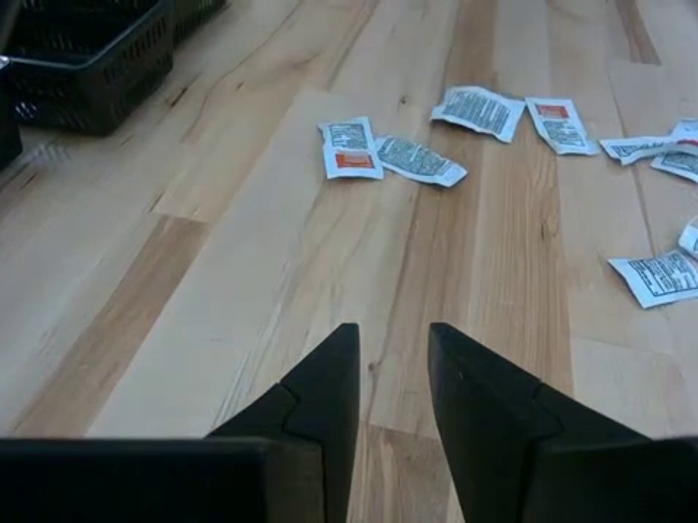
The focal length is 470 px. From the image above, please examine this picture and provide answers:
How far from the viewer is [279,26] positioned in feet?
1.35

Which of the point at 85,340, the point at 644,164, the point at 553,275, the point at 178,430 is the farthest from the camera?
the point at 644,164

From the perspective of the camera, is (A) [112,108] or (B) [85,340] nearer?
(B) [85,340]

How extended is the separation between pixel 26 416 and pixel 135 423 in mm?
43

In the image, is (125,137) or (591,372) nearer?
(591,372)

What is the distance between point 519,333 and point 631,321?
0.05 metres

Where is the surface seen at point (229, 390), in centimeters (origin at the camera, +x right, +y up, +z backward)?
(-4.7, -5.1, -18.6)

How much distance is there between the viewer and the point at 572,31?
16.33 inches

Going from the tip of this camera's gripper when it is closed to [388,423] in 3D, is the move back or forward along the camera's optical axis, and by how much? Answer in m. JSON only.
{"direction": "forward", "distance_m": 0.068}

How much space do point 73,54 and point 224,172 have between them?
8.14 inches

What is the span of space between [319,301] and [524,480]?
16.0 centimetres

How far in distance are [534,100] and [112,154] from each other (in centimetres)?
28.4

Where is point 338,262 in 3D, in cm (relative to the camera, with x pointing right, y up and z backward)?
(-0.5, 0.0, -23.1)

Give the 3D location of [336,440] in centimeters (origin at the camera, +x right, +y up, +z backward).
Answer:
(-0.2, -2.6, -6.7)

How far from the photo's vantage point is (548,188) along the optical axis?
0.27 metres

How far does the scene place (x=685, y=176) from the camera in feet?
0.91

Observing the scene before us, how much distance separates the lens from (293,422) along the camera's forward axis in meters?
0.06

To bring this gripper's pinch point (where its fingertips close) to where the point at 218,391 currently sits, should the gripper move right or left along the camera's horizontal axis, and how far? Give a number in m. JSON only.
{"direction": "left", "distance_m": 0.062}

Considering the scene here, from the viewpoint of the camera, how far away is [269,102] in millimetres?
330

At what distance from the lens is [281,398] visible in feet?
0.23

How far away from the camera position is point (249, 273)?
226 millimetres

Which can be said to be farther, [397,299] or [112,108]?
[112,108]

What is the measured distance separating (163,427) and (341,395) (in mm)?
132

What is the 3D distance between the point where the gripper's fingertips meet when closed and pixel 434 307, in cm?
10.8

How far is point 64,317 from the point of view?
0.21 m

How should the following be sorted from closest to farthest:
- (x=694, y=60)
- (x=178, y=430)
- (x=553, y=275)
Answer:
(x=178, y=430), (x=553, y=275), (x=694, y=60)

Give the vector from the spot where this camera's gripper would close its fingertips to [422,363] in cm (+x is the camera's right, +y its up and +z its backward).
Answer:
(1.9, -2.2, -8.5)
